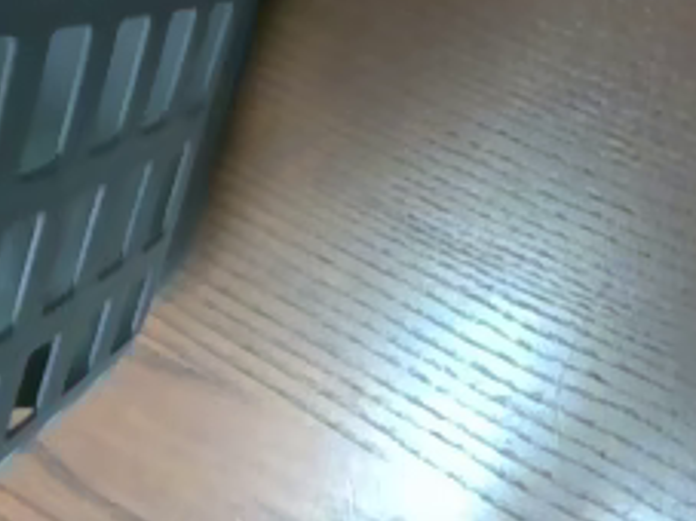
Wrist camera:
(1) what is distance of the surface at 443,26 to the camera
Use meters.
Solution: The surface at 443,26 appears at a camera distance of 0.270 meters.
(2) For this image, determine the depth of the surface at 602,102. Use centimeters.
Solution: The distance from the camera to the surface at 602,102 is 26.0 centimeters.
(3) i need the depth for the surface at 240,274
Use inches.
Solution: The z-distance from the camera to the surface at 240,274 is 12.2 inches.
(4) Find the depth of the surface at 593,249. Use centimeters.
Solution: The surface at 593,249 appears at a camera distance of 27.0 centimeters.
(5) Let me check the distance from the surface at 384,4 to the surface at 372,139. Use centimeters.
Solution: The direct distance between the surface at 384,4 and the surface at 372,139 works out to 3.7 centimeters.
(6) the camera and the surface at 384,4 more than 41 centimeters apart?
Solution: Nope
